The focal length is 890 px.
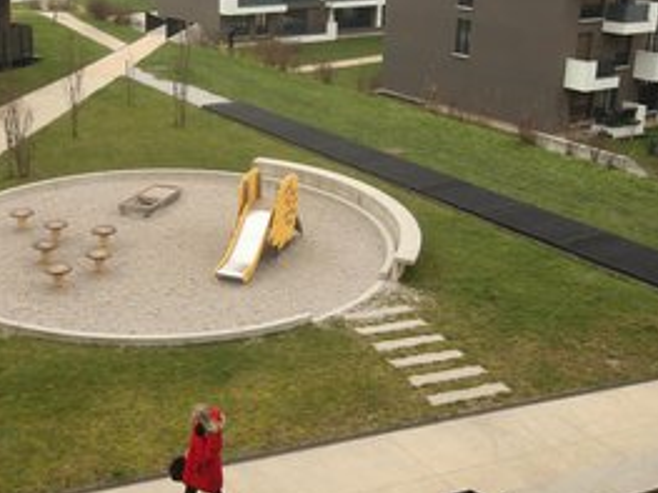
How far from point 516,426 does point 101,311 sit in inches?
308

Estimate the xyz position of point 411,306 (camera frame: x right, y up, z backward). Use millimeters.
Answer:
(1548, -1150, -17976)

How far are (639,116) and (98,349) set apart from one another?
132ft

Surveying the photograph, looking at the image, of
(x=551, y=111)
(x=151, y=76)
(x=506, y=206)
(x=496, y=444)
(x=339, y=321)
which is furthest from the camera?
(x=551, y=111)

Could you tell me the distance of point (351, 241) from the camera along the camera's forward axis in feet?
70.8

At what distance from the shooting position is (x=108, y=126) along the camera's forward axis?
31027 millimetres

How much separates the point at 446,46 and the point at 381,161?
26721 millimetres

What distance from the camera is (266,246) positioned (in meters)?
20.0

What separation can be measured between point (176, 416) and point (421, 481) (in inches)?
147

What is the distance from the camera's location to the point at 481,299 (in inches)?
732

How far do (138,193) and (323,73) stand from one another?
28.1 meters

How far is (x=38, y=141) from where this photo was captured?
28641 millimetres

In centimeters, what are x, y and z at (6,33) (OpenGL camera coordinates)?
(-1507, 992, -3915)

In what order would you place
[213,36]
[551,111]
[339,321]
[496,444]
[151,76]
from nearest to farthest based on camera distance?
[496,444] < [339,321] < [151,76] < [551,111] < [213,36]

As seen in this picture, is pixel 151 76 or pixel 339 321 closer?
pixel 339 321

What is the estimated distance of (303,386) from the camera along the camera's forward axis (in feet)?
48.6

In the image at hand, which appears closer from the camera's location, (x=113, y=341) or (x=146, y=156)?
(x=113, y=341)

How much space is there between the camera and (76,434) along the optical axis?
42.5 feet

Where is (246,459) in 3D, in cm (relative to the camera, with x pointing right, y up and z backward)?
(-122, -301, -1283)

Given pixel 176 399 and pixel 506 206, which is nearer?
pixel 176 399

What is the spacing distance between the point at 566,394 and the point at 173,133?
18.6m

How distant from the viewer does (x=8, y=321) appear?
16027 millimetres

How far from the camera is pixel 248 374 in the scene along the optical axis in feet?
49.4
